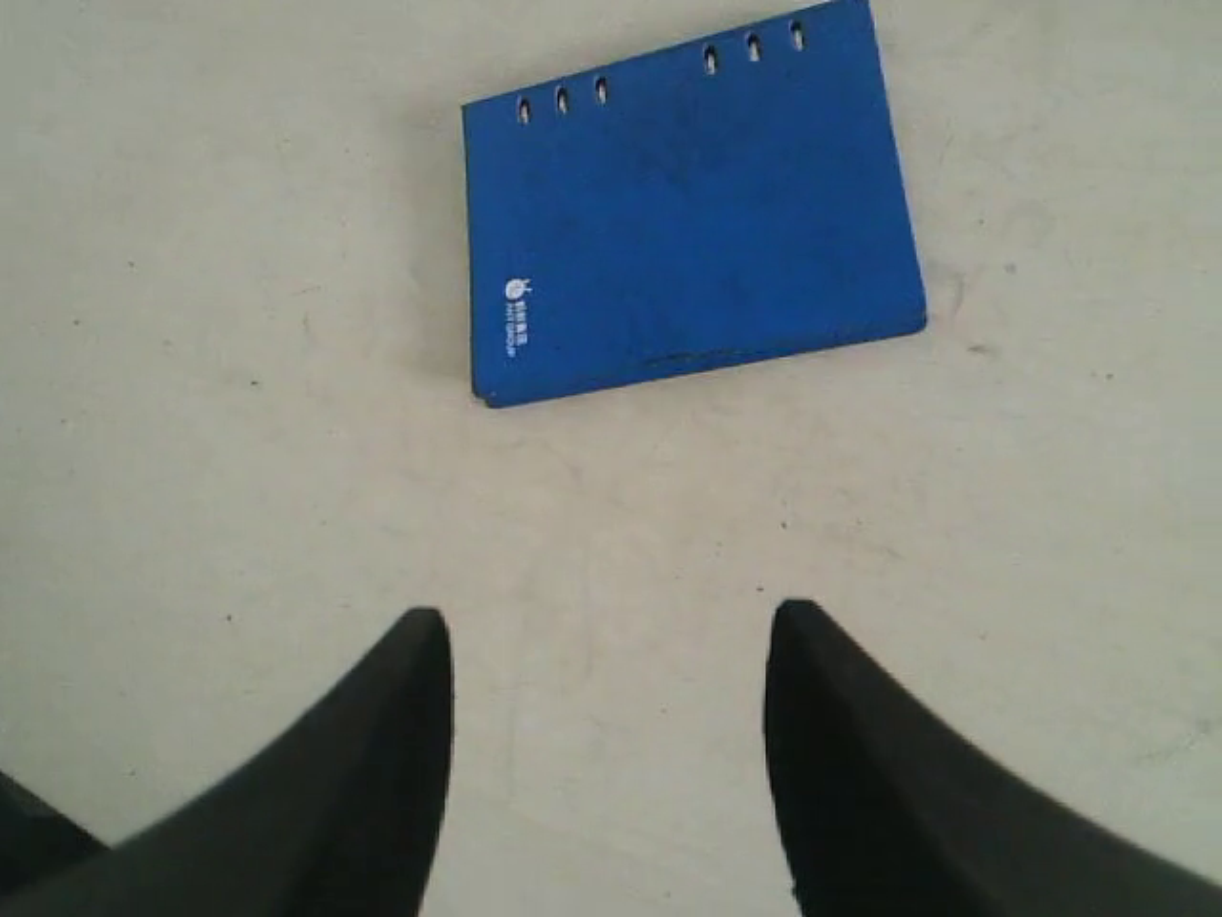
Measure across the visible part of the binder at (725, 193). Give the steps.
Actual size ≈ 18.7 cm
Edges: (471, 239), (897, 162)
Size in the image = √((897 - 471)² + (239 - 162)²) = 433 px
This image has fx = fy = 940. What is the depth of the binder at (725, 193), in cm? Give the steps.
Depth = focal length × actual size / size in the image = 940 × 18.7 / 433 = 40.6 cm
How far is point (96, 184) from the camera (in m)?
0.558
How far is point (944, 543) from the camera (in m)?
0.347
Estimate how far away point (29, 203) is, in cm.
57.2
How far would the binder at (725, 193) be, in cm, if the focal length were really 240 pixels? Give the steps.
Depth = focal length × actual size / size in the image = 240 × 18.7 / 433 = 10.4 cm
